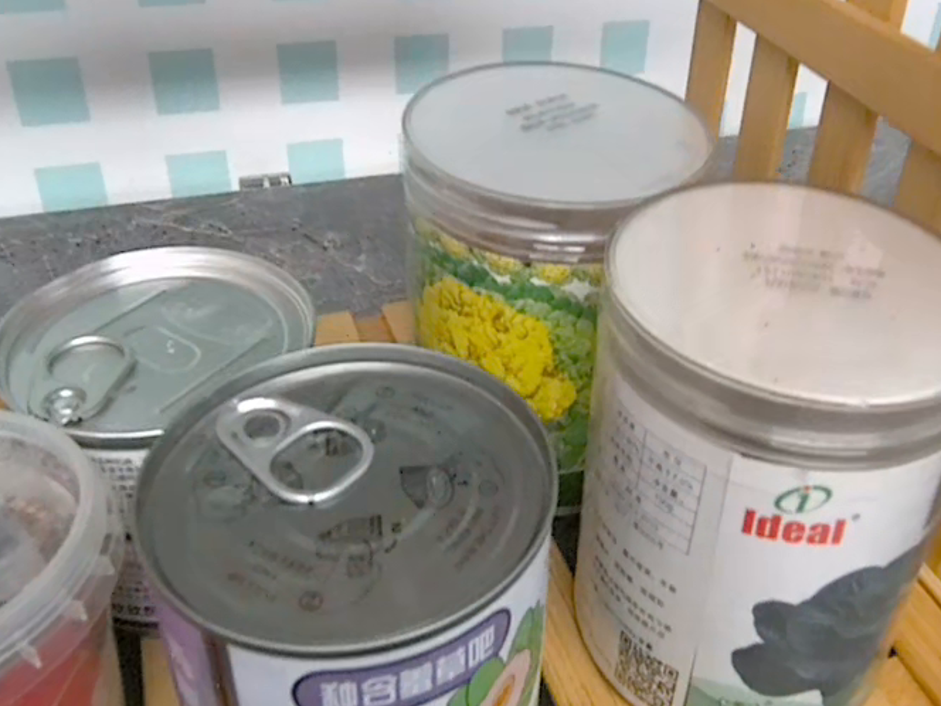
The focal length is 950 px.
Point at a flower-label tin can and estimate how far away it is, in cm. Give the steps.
Location: (345, 498)
Edges: (173, 675), (546, 583)
Span in the image = √((546 − 173)² + (675 − 583)²) = 384 px
Physical span ≈ 6.3 cm
Depth = focal length × physical span / span in the image = 950 × 6.3 / 384 = 15.6 cm
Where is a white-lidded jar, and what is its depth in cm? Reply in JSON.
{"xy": [798, 321], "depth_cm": 19.0}
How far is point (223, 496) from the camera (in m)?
0.168
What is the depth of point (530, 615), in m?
0.169
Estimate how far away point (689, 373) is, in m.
0.179
